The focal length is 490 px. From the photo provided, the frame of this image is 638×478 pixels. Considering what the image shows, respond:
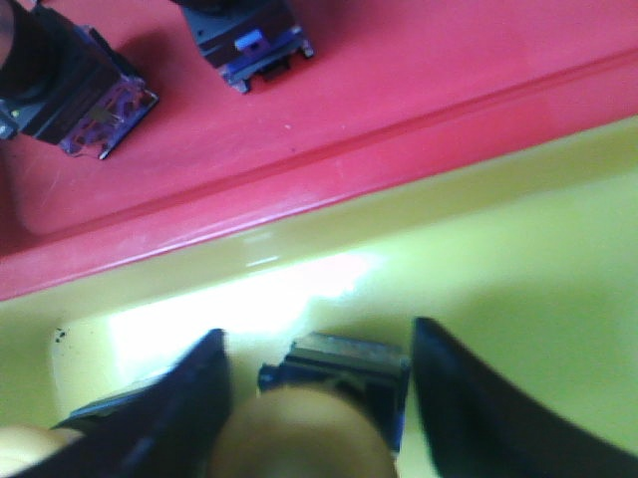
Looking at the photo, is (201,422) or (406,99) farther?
(406,99)

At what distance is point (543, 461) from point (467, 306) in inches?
4.07

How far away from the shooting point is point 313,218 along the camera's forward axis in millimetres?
146

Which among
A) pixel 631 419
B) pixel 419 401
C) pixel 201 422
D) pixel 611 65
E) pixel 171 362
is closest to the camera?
pixel 201 422

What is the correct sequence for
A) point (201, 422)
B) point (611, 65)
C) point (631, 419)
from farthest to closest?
point (631, 419)
point (611, 65)
point (201, 422)

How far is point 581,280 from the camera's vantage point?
157 mm

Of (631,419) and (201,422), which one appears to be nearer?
(201,422)

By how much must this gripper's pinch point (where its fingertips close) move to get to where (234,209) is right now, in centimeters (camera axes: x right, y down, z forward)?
(-2.7, -3.7, 2.9)

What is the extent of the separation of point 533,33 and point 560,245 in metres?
0.070

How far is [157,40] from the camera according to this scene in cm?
18.7

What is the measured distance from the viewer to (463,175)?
0.139m

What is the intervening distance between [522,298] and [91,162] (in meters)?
0.163

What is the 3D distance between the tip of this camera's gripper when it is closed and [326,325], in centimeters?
5.4

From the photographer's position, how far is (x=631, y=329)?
15.3 cm

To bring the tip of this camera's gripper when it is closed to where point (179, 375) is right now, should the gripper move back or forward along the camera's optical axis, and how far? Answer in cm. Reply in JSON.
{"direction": "back", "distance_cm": 2.7}

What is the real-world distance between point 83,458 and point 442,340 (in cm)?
6.7

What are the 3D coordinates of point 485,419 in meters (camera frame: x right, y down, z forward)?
(0.025, 0.028, 0.073)

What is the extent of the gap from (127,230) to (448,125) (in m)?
0.100

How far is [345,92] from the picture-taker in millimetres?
172

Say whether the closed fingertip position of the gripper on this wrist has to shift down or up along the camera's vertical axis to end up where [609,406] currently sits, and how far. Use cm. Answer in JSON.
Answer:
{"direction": "down", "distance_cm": 2.4}

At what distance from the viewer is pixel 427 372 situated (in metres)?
0.100

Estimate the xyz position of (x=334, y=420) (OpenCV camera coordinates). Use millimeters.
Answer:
(3, 36, 92)

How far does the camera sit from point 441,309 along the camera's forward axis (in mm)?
164

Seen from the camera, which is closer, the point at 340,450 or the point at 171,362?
the point at 340,450

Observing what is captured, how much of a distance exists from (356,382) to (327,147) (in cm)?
8.5

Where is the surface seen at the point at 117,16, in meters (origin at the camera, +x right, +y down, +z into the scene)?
(-0.076, -0.081, 0.190)

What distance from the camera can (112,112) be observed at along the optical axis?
16.8 centimetres
